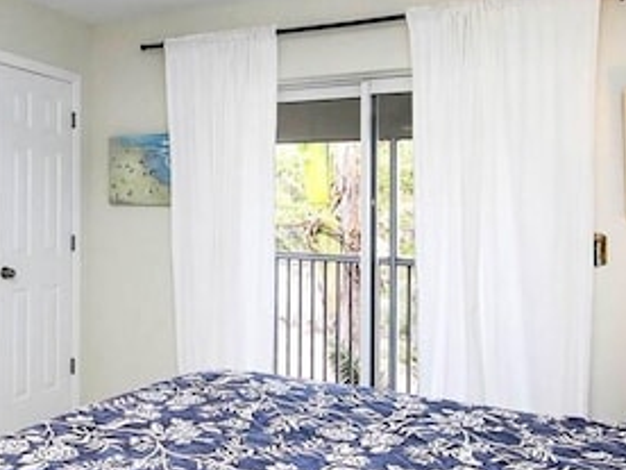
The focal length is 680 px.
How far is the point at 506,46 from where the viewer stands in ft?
11.0

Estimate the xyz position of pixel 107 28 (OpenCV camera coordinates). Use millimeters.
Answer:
(-1322, -1323, 4202)

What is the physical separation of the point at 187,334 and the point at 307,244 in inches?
34.4

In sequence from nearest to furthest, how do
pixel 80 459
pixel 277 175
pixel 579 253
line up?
pixel 80 459
pixel 579 253
pixel 277 175

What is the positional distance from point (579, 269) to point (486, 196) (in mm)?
507

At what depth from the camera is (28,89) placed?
12.2 feet

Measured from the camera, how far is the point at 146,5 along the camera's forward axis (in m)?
3.89

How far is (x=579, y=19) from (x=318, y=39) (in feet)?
4.07

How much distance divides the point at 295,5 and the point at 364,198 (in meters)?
1.13

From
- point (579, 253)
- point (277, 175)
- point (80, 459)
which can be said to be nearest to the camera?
point (80, 459)

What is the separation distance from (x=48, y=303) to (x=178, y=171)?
44.3 inches

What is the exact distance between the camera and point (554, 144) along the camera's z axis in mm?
3322

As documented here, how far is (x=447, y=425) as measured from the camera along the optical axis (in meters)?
2.00

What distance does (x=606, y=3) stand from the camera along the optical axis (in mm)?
3321

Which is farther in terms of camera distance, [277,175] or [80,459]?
[277,175]

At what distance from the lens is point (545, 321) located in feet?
10.9

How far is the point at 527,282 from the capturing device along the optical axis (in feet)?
11.0

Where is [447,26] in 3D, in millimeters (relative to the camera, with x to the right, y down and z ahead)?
(622, -1008, 3462)

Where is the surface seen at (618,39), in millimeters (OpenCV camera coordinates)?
(1317, -866, 3318)

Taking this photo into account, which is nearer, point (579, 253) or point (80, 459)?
point (80, 459)

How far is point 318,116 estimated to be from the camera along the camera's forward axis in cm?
389

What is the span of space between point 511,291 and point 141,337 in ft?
7.01
